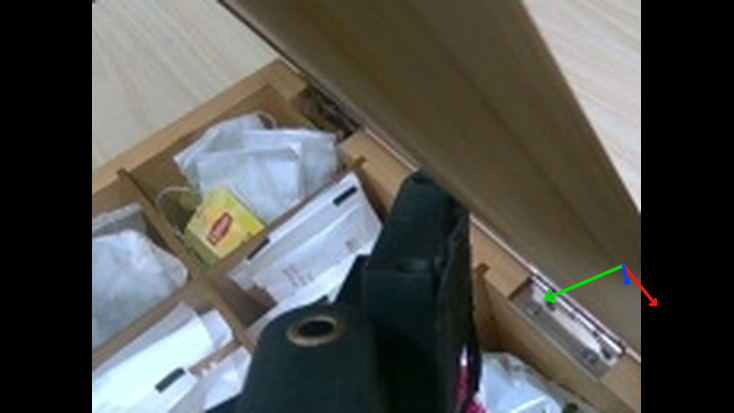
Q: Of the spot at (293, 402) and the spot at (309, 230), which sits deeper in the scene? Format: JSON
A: {"answer": "spot at (309, 230)"}
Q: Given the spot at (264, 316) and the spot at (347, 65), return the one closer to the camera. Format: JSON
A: {"answer": "spot at (347, 65)"}
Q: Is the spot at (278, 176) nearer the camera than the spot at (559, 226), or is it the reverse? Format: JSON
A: {"answer": "spot at (559, 226)"}
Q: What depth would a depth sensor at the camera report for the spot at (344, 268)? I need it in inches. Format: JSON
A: {"answer_in": 10.3}
